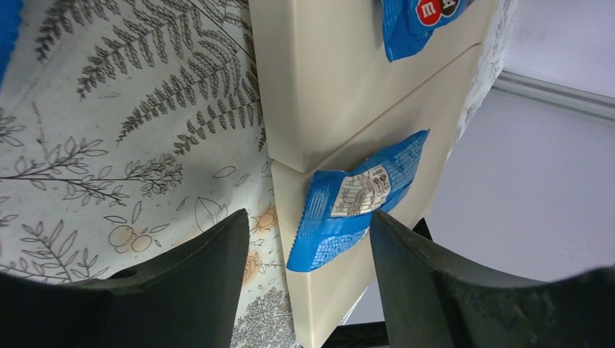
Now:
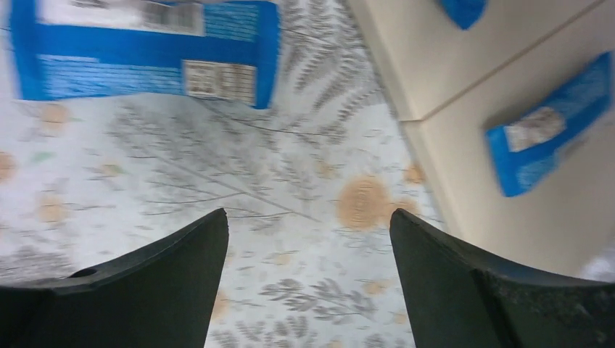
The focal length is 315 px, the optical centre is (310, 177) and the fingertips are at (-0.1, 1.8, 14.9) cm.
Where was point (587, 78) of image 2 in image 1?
[410, 150]
